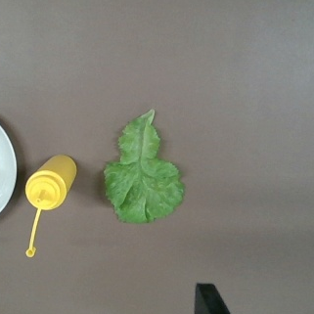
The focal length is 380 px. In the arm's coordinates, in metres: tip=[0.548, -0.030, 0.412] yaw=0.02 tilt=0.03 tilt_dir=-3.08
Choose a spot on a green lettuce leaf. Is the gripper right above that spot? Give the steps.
Green lettuce leaf: pixel (144, 177)
Going straight down, the gripper lands at: (111, 161)
Gap right in the image: about 0.049 m
Gap up in the image: about -0.022 m
Image right, in the arm's axes = (cos(yaw), sin(yaw)) = (cos(0.02), sin(0.02)) = (1.000, 0.020)
Image up, in the arm's axes = (-sin(yaw), cos(yaw)) = (-0.020, 1.000)
Move = gap right * image right + gap up * image up = 0.049 * (1.000, 0.020) + (-0.022) * (-0.020, 1.000) = (0.049, -0.021) m
Goal = tip + move = (0.548, -0.030) + (0.049, -0.021) = (0.597, -0.051) m
Length of the move = sqrt(0.049^2 + (-0.021)^2) = 0.053 m
Lined up (within 0.02 m)? 0.053 >= 0.02, so no
